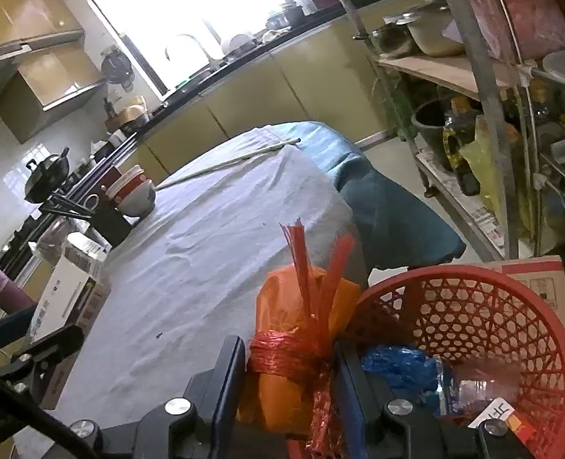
Prompt: From point column 373, row 381, how far is point column 197, row 320, in inches? Format: JSON
Response: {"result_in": 10.8}

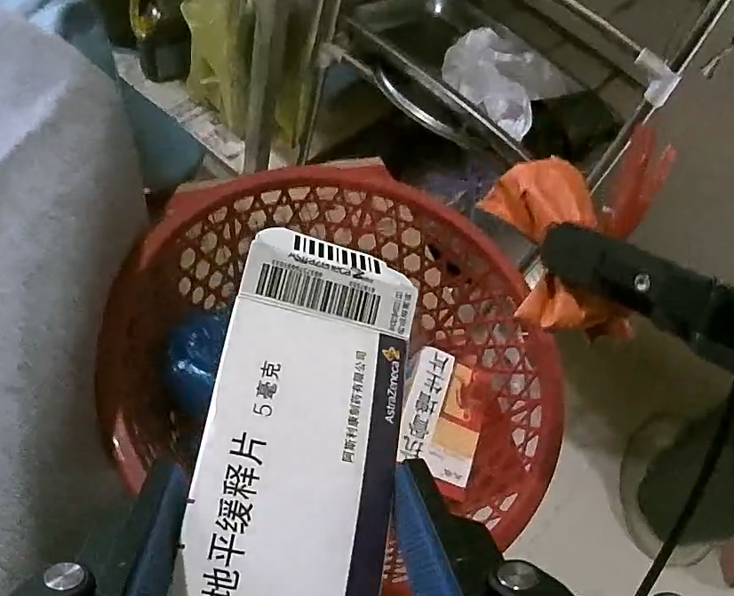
Prompt: From point column 231, row 335, how far is point column 75, row 467, in inches? Format: JSON
Response: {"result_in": 4.1}

